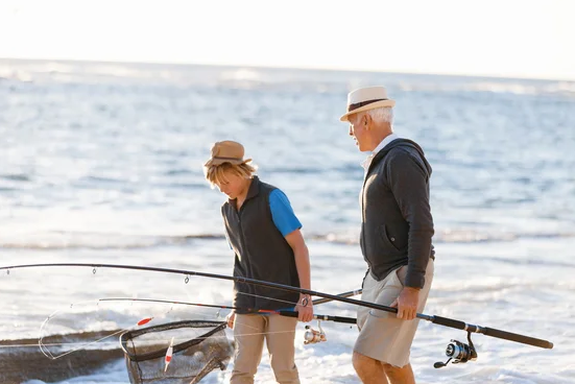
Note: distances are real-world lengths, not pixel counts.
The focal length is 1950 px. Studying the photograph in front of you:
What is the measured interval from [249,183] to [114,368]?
14.5 ft

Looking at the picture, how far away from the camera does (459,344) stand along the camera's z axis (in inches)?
349

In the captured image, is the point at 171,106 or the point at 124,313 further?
the point at 171,106

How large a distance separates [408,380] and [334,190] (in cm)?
2685

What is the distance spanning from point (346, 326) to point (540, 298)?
3.14 meters

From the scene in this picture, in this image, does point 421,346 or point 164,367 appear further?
point 421,346

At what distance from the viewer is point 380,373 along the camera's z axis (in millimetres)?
8547

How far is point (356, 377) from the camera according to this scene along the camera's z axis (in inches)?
497

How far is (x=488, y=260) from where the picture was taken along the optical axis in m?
22.0

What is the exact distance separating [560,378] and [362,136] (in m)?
4.67

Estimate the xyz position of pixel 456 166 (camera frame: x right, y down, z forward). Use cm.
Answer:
(401, -61, 4621)

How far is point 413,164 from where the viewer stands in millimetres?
8218

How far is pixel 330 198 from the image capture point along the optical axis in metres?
33.5

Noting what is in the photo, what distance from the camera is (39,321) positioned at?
48.5ft

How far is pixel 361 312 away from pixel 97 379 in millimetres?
4211

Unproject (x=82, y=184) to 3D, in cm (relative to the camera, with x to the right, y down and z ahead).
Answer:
(-353, -14, 3360)

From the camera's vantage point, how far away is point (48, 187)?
32476mm

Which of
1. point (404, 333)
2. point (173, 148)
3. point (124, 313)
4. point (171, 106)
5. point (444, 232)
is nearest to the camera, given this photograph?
point (404, 333)

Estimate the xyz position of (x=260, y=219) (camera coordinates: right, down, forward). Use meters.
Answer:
(-0.12, 0.13, 8.94)

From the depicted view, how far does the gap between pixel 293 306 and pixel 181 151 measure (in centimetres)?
3785

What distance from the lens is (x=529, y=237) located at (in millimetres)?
25901

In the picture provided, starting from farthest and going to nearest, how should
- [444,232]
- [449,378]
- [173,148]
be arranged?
[173,148] > [444,232] > [449,378]
